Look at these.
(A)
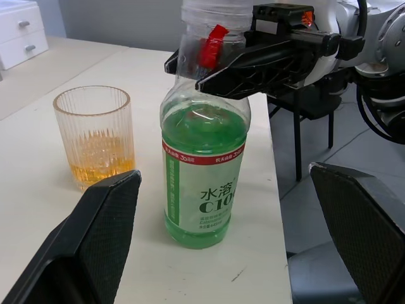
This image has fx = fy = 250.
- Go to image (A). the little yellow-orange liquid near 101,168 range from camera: 24 centimetres
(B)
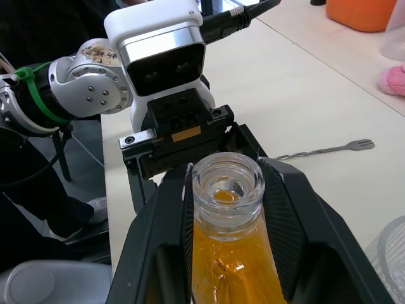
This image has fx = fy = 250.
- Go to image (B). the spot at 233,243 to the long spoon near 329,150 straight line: 25 centimetres
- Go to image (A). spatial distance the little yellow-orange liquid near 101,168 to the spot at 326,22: 22 centimetres
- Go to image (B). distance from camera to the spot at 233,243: 10 centimetres
